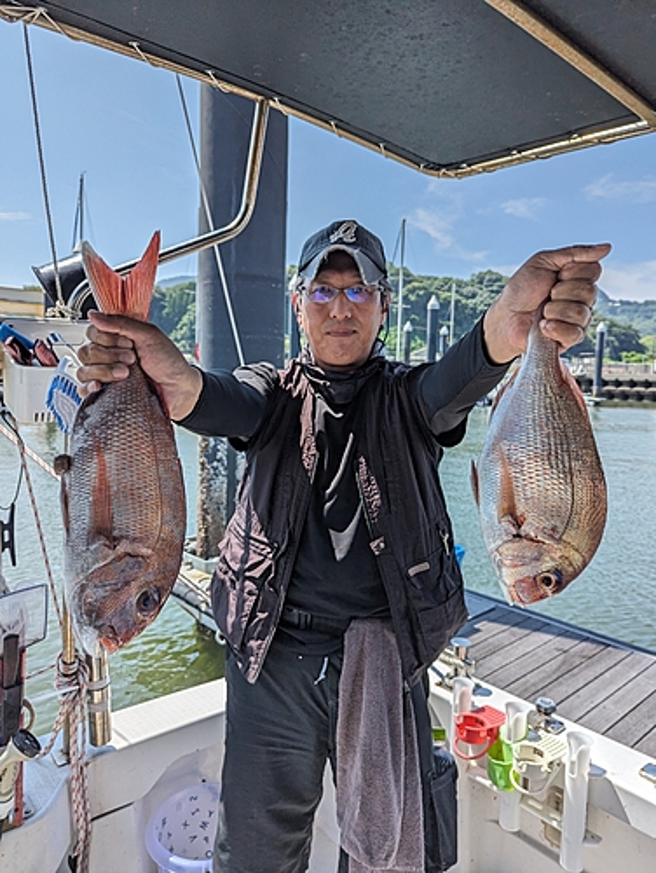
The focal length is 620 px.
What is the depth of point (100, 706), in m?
2.143
